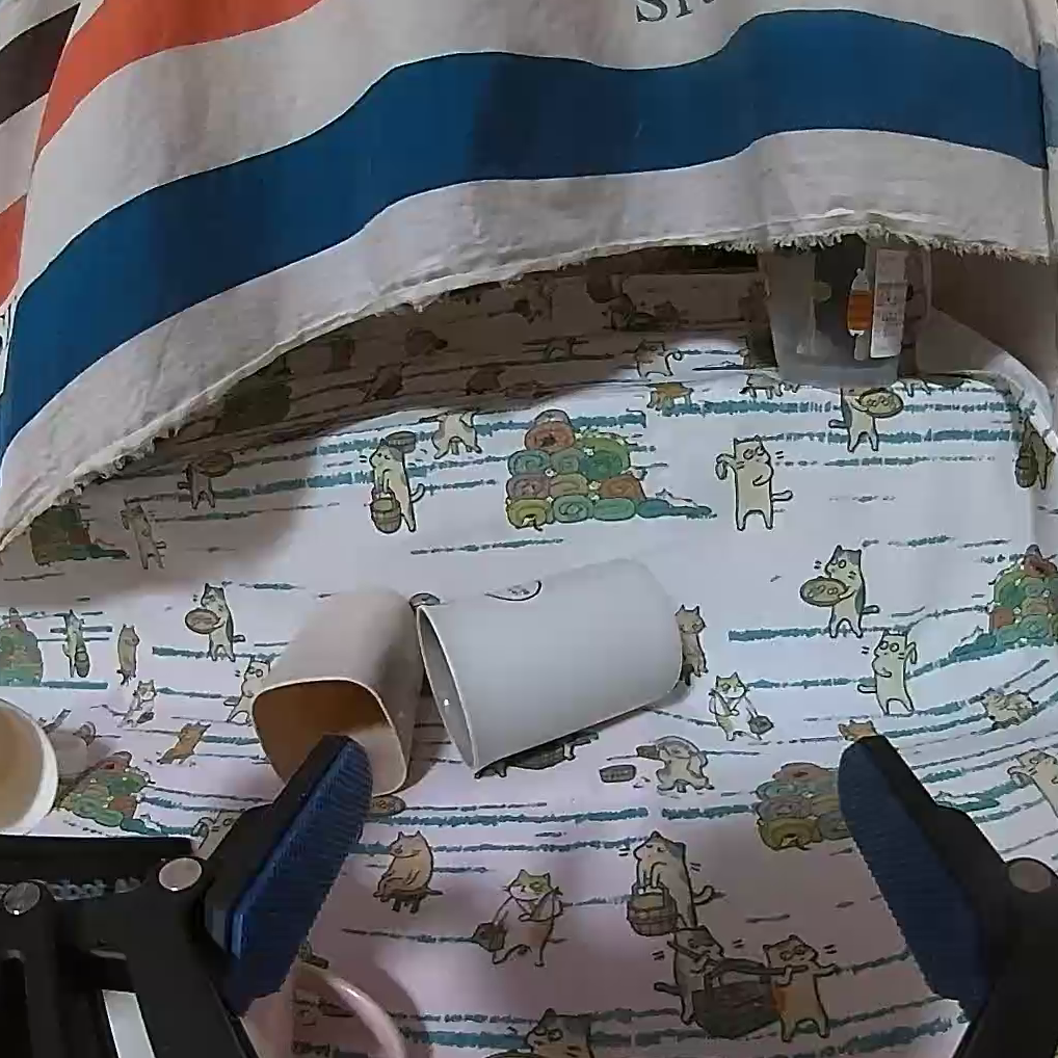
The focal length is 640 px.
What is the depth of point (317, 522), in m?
0.347
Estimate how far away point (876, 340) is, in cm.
30.7
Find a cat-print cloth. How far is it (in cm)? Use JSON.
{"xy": [637, 957], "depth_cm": 19.2}
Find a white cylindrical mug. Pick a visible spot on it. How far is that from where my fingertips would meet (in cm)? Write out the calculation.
Where the fingertips would meet: at (612, 739), depth: about 12.9 cm
White cylindrical mug: at (533, 662), depth: about 27.2 cm
Ahead = object depth - fingertip depth = 27.2 - 12.9 = 14.3 cm
Right of the fingertips: about -3.3 cm
Down from the fingertips: about 0.6 cm
Total distance = sqrt(ahead^2 + right^2 + down^2) = sqrt(14.3^2 + (-3.3)^2 + 0.6^2) = 14.7 cm
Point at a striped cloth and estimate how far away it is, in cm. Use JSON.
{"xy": [476, 89], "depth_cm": 21.5}
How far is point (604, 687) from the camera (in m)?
0.290
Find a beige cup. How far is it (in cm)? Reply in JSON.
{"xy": [348, 677], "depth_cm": 25.6}
